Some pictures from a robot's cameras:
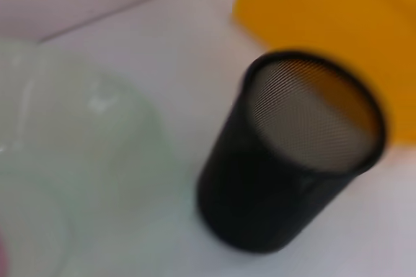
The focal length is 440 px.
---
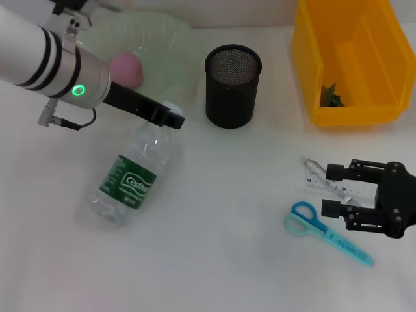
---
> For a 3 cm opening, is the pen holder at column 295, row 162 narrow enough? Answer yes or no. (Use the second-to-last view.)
No
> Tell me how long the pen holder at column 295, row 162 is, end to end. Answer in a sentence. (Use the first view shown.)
I'd put the pen holder at column 295, row 162 at 12.9 cm.
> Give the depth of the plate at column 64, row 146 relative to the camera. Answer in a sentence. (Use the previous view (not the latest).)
That's 30.2 cm.
